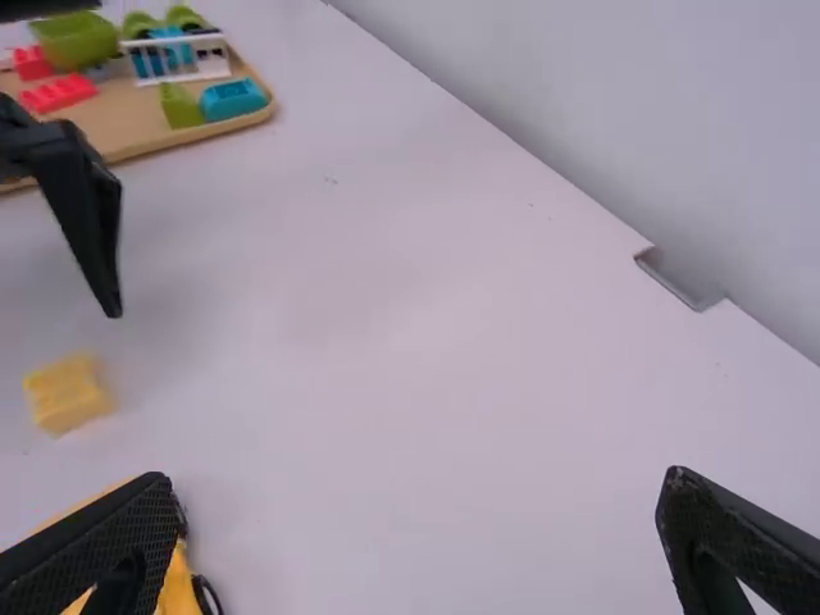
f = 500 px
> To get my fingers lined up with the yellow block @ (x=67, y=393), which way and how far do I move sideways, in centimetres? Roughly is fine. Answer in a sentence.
The side offset from the fingertips to the yellow block @ (x=67, y=393) works out to 19 cm left.
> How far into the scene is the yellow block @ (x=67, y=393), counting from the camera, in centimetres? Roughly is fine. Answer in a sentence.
The yellow block @ (x=67, y=393) appears at a camera distance of 27 cm.
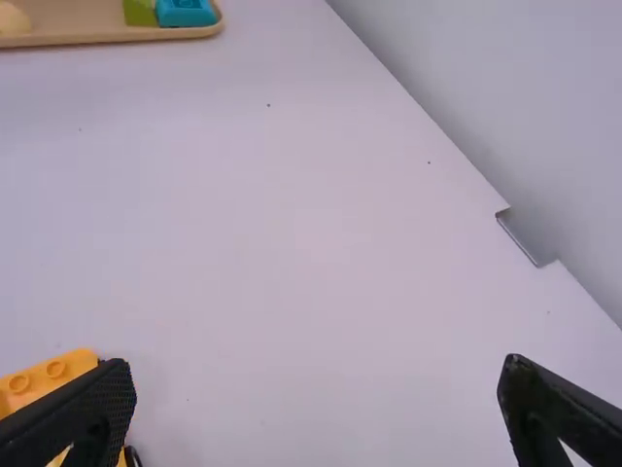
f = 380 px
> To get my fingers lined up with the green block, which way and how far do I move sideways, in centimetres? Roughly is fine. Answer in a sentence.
The side offset from the fingertips to the green block works out to 18 cm left.
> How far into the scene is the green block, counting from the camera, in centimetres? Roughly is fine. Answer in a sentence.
The green block appears at a camera distance of 40 cm.
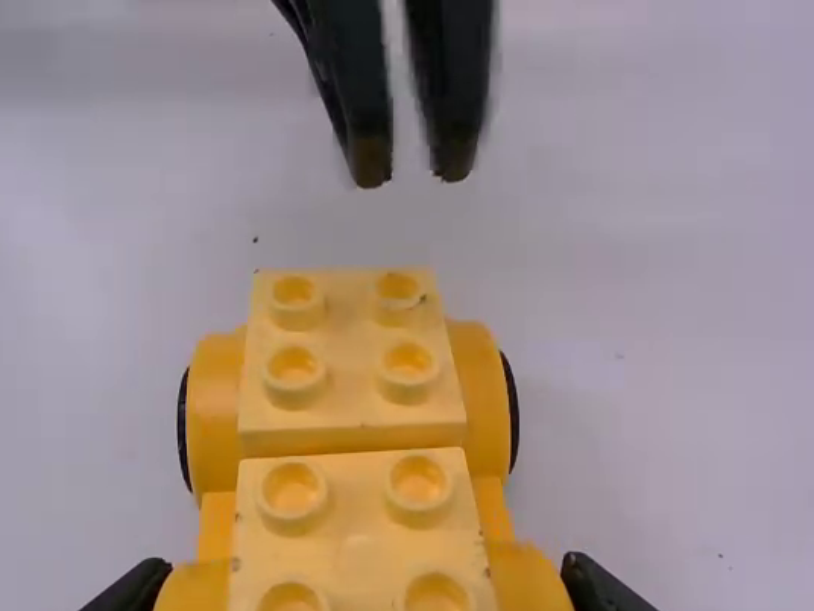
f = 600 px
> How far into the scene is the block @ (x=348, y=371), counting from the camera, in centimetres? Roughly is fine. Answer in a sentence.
The block @ (x=348, y=371) appears at a camera distance of 9 cm.
